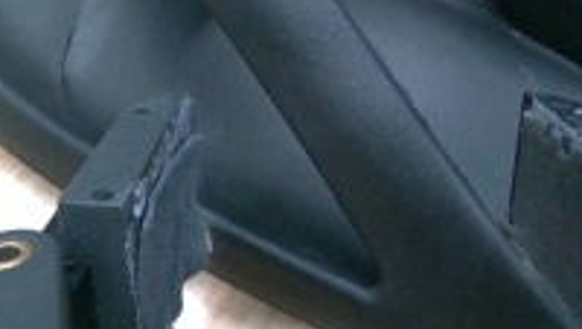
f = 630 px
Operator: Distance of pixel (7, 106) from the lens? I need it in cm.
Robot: 15.1
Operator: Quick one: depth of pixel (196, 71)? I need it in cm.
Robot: 16.2
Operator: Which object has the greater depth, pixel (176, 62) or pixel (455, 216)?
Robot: pixel (176, 62)
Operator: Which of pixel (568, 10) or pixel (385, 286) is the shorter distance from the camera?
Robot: pixel (385, 286)
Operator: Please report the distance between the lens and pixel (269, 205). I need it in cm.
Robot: 14.2
